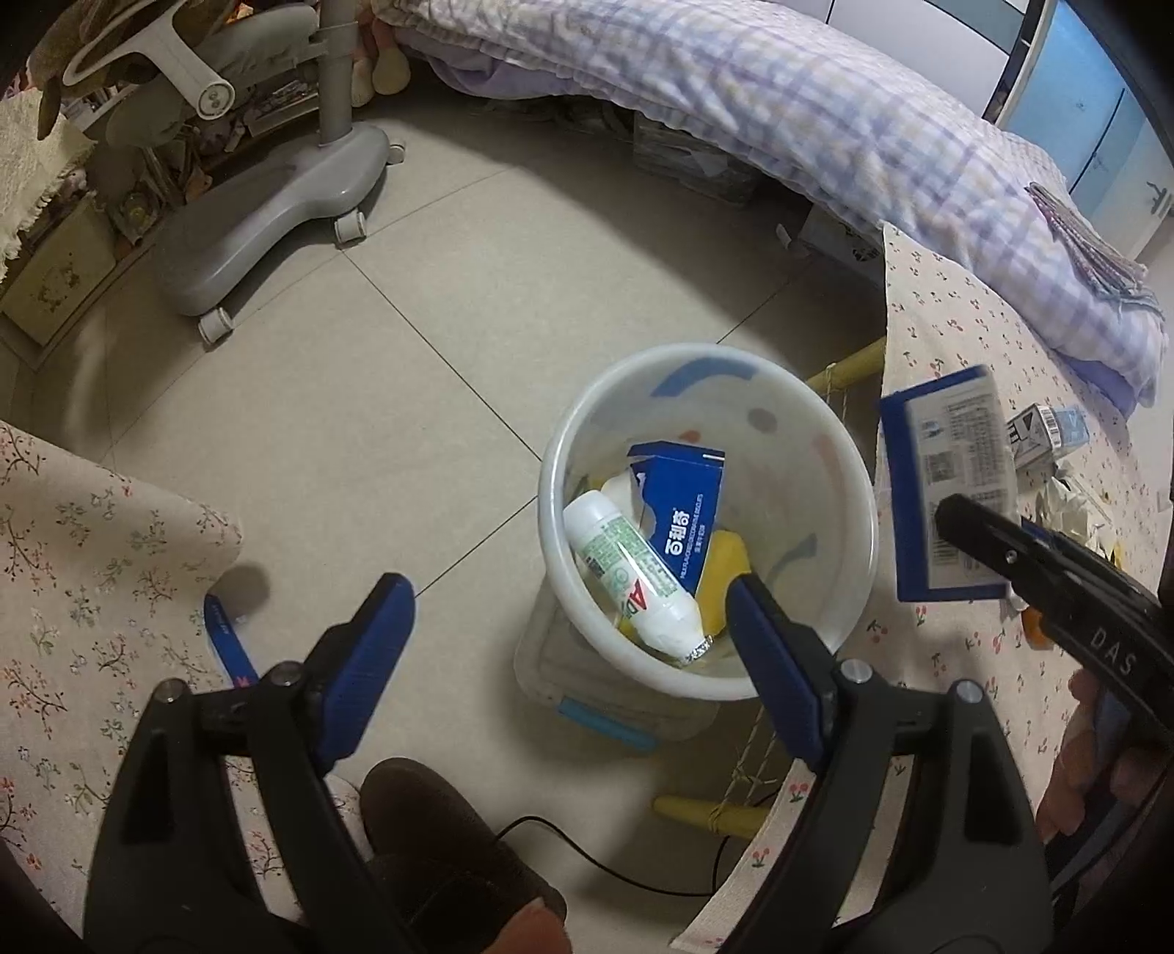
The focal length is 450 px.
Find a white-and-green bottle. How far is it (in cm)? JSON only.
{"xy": [624, 566], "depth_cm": 24.1}
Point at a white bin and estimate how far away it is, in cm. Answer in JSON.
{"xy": [844, 485], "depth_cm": 22.5}
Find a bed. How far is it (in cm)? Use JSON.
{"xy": [808, 111], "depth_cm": 37.0}
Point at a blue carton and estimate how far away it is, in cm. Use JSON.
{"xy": [683, 514], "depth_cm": 26.9}
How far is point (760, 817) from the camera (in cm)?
24.0
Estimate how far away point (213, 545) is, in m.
0.323
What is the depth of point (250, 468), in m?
0.512
